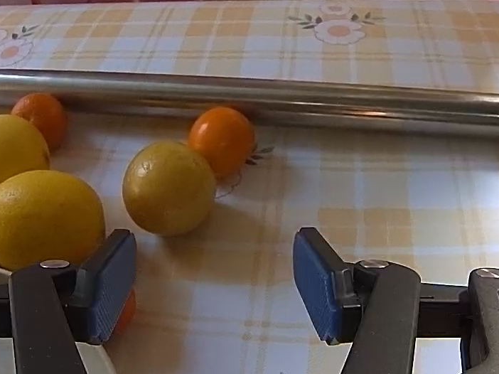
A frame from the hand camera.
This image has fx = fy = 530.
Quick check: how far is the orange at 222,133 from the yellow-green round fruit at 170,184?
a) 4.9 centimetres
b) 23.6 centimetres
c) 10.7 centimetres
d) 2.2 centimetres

a

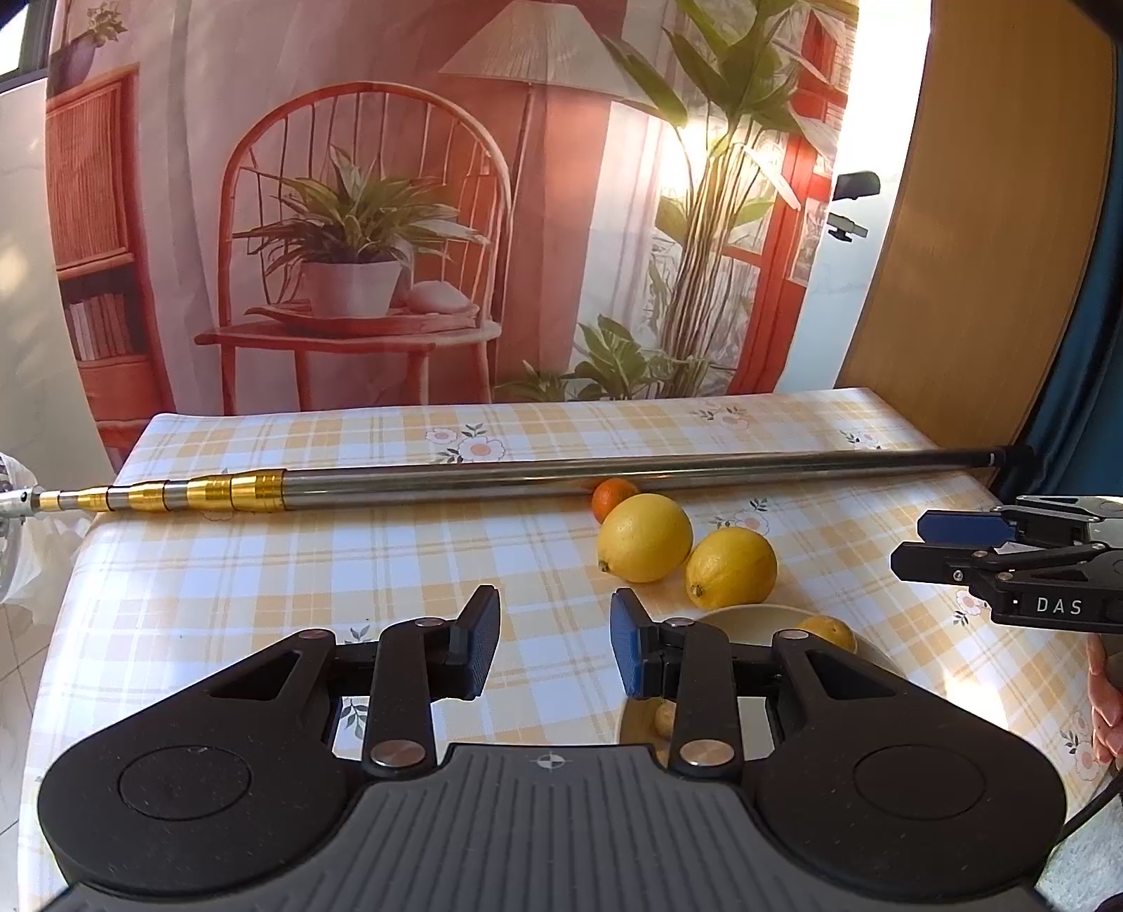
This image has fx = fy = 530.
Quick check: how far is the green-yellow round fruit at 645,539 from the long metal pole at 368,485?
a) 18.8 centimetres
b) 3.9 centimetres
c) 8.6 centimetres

a

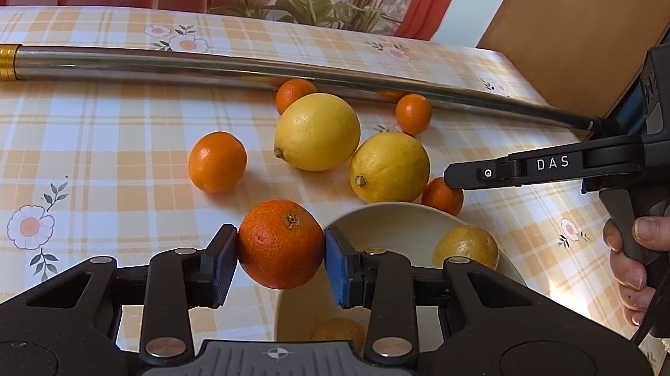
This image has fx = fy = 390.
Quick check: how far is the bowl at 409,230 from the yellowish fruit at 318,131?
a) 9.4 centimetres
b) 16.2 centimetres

a

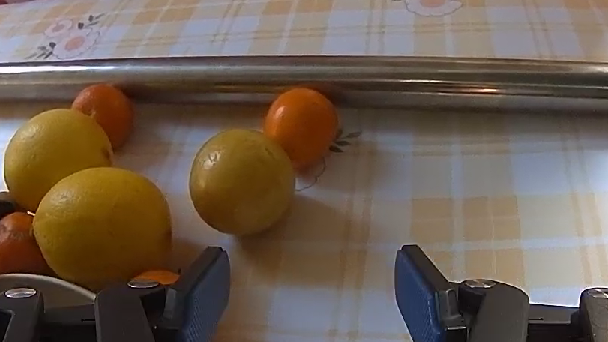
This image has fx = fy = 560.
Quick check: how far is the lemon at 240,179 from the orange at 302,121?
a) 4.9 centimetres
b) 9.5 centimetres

a

